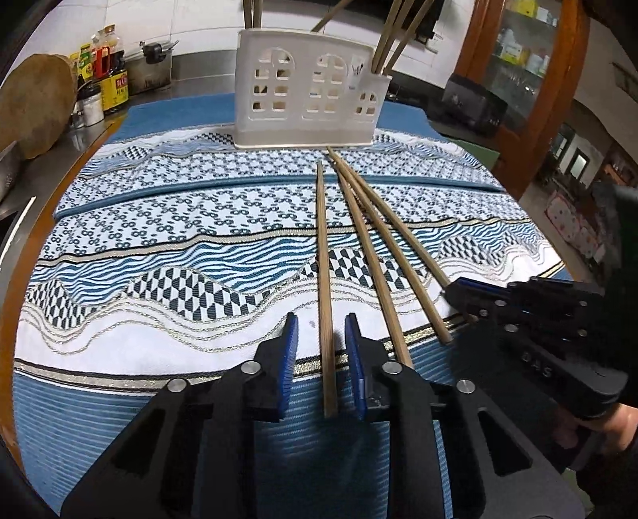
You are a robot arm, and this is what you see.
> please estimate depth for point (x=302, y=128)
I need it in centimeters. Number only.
26.1
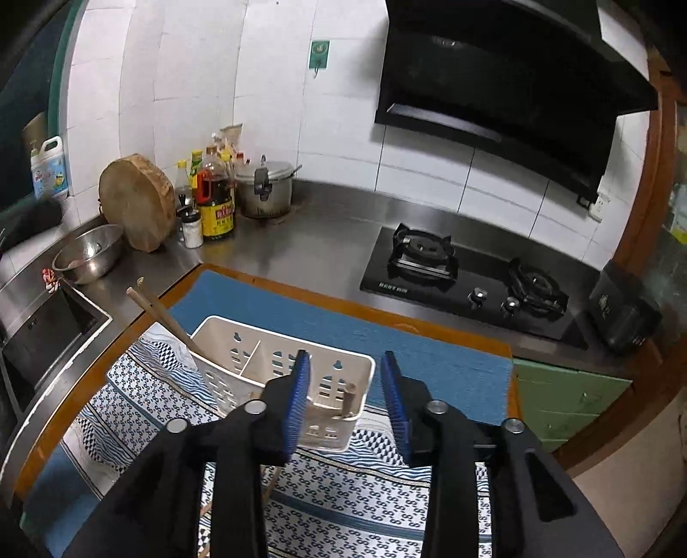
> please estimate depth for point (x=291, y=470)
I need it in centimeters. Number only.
27.4
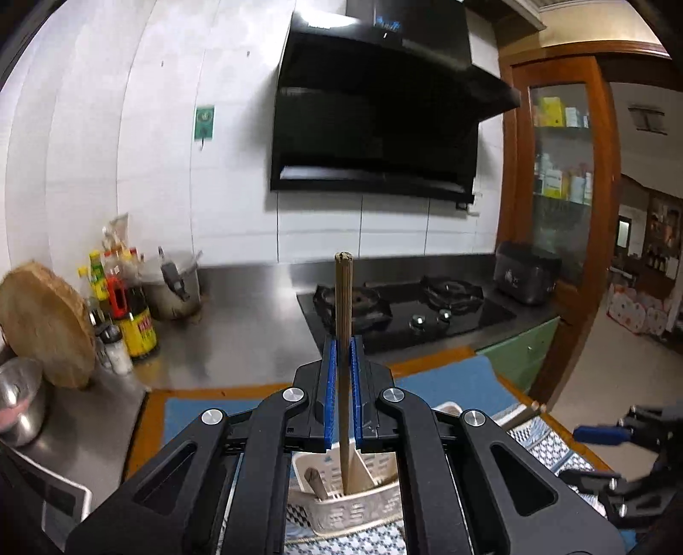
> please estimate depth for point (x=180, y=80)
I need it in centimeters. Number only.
62.2
